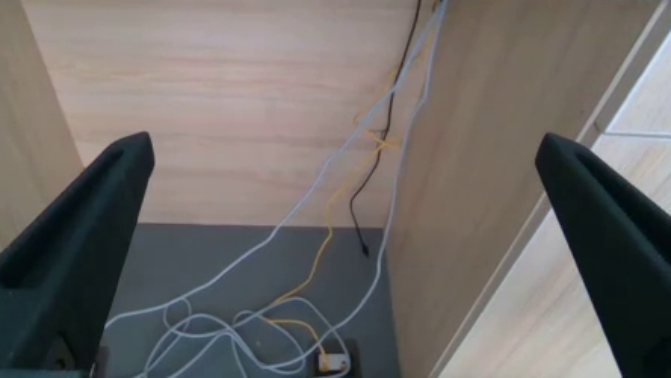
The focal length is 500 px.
Q: Q: distance between the spot at pixel (390, 142) and the spot at pixel (340, 124)? (in cm) Digits only.
A: 11.8
Q: For the spot at pixel (390, 142) and the spot at pixel (567, 3), which is farther from the camera?
A: spot at pixel (390, 142)
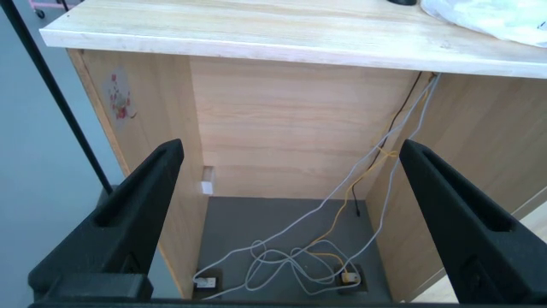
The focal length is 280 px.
Q: Q: distance between the spot at pixel (368, 112) and the spot at pixel (247, 198)? (in cm) Digits only.
A: 63.3
Q: For the spot at pixel (247, 198) and the spot at pixel (489, 278), which is farther from the camera?
A: spot at pixel (247, 198)
